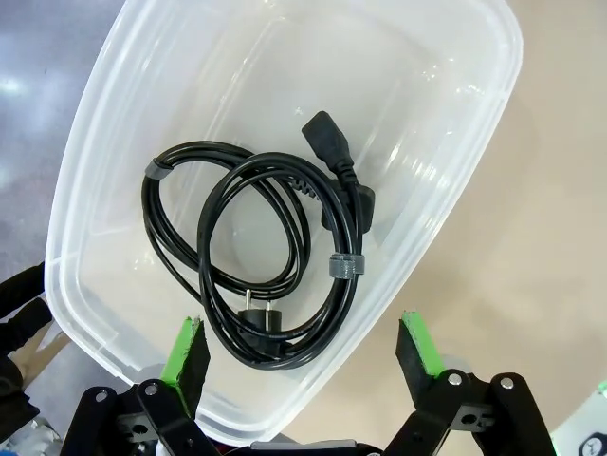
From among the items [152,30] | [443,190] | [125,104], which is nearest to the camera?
[443,190]

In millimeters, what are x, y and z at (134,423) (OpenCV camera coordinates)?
(-50, 57, 84)

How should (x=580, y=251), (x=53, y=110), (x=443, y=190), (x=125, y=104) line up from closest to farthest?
(x=443, y=190) → (x=125, y=104) → (x=580, y=251) → (x=53, y=110)

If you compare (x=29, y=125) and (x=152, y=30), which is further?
(x=29, y=125)

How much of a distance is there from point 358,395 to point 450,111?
0.910 ft

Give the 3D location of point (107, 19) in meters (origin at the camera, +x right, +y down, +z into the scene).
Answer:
(-0.865, -0.953, 1.137)

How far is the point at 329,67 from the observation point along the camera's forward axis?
241mm

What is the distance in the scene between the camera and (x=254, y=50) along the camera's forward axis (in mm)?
243

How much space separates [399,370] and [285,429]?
154mm

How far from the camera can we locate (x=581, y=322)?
0.868ft

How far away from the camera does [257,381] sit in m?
0.34

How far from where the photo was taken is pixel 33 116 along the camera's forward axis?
4.345ft

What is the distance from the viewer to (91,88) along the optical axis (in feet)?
0.56

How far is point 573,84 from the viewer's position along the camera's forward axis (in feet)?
0.70

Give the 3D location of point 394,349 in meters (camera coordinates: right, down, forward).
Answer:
(0.086, 0.108, 0.304)

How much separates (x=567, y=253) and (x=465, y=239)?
0.11 metres

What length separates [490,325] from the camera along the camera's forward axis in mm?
282

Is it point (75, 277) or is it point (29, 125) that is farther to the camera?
point (29, 125)

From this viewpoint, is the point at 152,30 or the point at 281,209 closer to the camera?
the point at 152,30

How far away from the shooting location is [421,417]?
7.8 cm

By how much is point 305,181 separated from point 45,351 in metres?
1.74

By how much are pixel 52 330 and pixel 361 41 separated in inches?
78.91

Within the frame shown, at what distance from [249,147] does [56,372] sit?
2.31 metres
